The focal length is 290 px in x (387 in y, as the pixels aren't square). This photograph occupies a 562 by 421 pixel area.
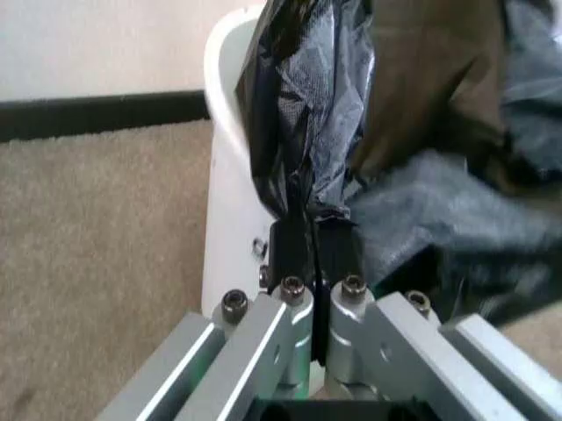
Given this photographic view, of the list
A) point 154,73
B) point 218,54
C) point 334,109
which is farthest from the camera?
point 154,73

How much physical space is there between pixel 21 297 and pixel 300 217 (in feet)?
1.216

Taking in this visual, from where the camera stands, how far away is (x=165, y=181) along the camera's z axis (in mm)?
473

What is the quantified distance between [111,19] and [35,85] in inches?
5.01

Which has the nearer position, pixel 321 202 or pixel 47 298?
pixel 321 202

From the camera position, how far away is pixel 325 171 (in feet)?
0.398

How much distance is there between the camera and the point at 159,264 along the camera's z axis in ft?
1.292

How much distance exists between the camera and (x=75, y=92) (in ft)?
1.422

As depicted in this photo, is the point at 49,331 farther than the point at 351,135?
Yes

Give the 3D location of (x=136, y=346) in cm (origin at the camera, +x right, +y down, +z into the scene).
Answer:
(-17.0, 12.1, 33.4)

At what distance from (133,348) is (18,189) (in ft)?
0.785

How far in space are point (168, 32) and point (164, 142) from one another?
0.140 metres

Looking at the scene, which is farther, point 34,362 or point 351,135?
point 34,362

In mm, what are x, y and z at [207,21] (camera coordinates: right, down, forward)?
(-123, -245, 484)

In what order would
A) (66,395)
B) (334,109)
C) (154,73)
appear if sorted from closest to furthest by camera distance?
(334,109)
(66,395)
(154,73)

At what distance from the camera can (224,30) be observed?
0.700 feet

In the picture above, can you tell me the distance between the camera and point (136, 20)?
0.423m

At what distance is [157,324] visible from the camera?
1.161 ft

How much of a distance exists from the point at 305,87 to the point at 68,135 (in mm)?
489

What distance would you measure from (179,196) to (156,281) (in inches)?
4.91

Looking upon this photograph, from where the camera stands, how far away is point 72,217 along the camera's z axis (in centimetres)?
38.8

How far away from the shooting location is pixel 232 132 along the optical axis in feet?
0.535

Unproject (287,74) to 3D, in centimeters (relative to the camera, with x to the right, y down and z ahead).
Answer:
(0.4, -4.3, 11.9)
